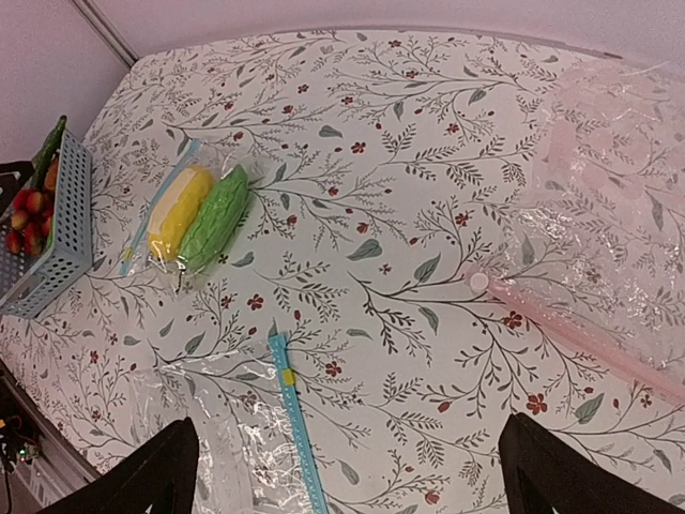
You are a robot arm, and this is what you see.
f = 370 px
Operator: how far away is the spot at pixel (314, 160) from the camera in this shot
Give it in cm. Leave out the unit.
Robot: 40.5
Operator: What is the depth value of the spot at pixel (377, 306), in cm? Leave out the unit.
Robot: 32.5
Operator: Need depth of the spot at pixel (424, 356) from the camera. Give it in cm. Leave out the unit.
Robot: 29.8
Operator: How far back from the lens is the spot at pixel (507, 364), in cm? Leave out the unit.
Robot: 27.7
Operator: Which lies at a shorter distance from the camera: the spot at pixel (178, 312) or the spot at pixel (216, 490)?
Robot: spot at pixel (216, 490)
Operator: Determine the distance from the spot at pixel (424, 356) to the spot at pixel (178, 312). Give it in cm. Leave out the unit.
Robot: 26.7
Operator: Compute the depth of the spot at pixel (412, 227) in camera coordinates. Give it in cm. Leave out the unit.
Robot: 34.5
